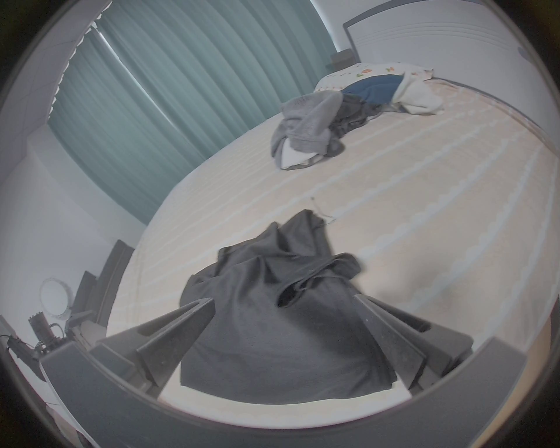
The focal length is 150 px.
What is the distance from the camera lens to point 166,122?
110.0 cm

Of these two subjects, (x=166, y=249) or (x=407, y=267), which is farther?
(x=166, y=249)

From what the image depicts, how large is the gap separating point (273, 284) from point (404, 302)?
0.15 meters

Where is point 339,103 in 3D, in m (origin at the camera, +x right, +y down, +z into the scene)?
(0.147, -0.298, 0.297)

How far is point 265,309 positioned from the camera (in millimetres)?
166

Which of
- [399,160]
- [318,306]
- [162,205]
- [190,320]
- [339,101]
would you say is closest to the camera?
[190,320]

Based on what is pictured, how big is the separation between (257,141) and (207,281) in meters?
0.71

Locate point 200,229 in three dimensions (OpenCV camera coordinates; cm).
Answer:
(-23.5, 1.4, 41.8)

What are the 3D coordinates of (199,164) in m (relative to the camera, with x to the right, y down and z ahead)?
(-0.899, -0.671, 1.496)

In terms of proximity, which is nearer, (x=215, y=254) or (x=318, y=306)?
(x=318, y=306)

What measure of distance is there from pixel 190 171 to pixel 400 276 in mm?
1941

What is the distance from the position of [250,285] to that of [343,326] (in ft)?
0.41

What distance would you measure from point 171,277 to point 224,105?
1.48 meters

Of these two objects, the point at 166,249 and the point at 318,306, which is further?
the point at 166,249

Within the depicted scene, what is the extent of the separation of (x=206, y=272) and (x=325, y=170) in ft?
1.02

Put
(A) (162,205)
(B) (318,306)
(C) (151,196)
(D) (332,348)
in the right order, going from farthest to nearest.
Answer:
1. (C) (151,196)
2. (A) (162,205)
3. (B) (318,306)
4. (D) (332,348)

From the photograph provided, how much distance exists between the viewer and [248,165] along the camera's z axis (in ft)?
1.73

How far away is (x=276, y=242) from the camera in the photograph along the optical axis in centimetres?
20.2

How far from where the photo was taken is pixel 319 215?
9.34 inches

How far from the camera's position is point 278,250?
0.20 meters

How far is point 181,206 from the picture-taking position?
2.247 ft

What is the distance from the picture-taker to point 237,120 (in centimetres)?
124.8

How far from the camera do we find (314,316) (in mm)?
138
